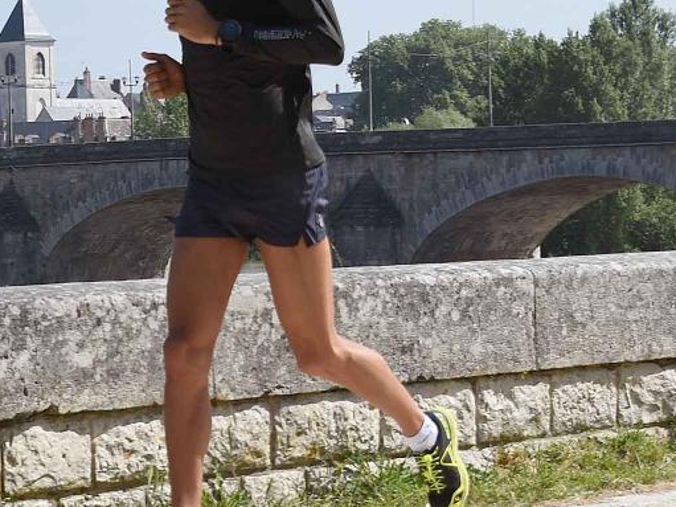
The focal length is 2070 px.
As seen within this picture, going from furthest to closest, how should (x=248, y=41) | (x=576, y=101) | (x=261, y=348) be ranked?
(x=576, y=101) > (x=261, y=348) > (x=248, y=41)

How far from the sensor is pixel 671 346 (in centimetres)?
610

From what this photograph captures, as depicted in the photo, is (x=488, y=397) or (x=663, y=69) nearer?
(x=488, y=397)

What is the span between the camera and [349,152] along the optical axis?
4995 cm

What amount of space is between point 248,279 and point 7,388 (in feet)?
2.73

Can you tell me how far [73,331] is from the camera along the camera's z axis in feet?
16.2

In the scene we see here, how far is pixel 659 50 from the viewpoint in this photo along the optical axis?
75.1 m

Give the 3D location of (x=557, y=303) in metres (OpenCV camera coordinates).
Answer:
(0.61, 0.14, 5.85)

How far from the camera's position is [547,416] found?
585cm

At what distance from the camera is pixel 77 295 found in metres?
5.01

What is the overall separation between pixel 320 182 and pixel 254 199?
0.52 feet

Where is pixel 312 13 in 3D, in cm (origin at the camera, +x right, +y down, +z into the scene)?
(-5, -47, 404)

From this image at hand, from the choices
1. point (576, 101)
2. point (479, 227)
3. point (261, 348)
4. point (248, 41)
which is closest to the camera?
point (248, 41)

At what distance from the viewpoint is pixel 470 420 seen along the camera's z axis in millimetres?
5666

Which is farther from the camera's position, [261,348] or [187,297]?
[261,348]

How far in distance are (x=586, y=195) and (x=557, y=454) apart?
45.0 m

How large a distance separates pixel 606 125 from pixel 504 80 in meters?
31.1

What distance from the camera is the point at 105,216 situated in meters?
55.1

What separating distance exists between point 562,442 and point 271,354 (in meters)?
1.00

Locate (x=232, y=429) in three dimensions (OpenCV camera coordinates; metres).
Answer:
(-0.27, 0.44, 5.22)

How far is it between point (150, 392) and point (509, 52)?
7415 cm

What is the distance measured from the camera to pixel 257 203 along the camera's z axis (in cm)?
412
